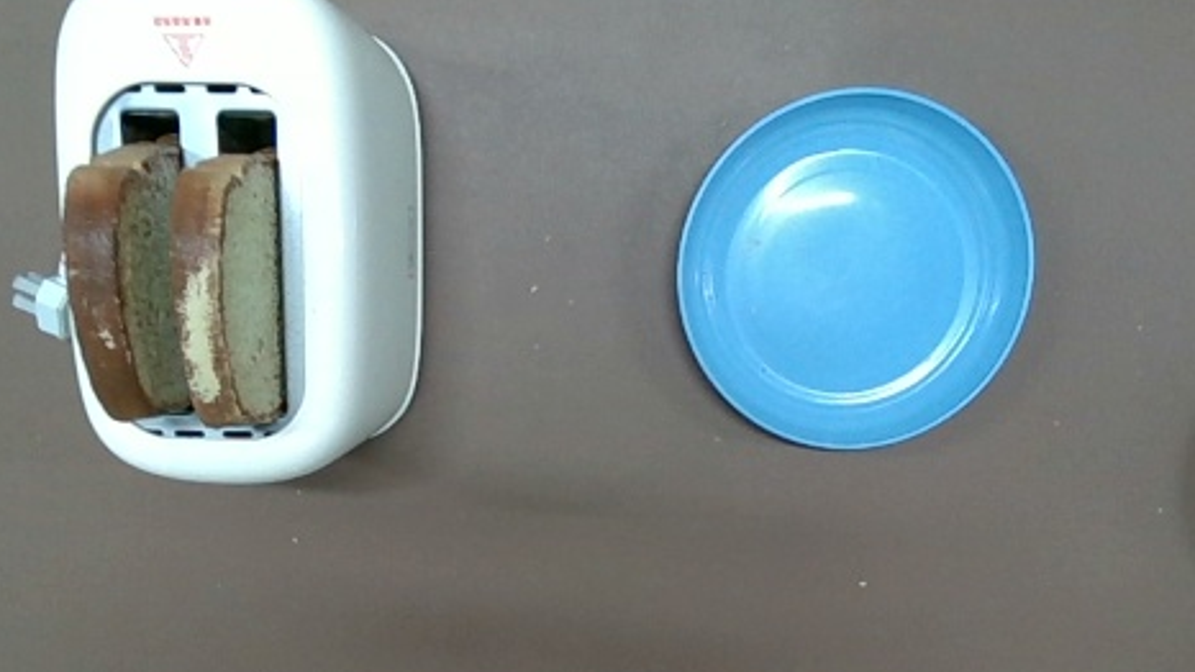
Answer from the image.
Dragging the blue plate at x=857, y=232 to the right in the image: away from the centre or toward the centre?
away from the centre
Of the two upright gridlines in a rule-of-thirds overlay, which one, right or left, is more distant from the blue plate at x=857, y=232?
left
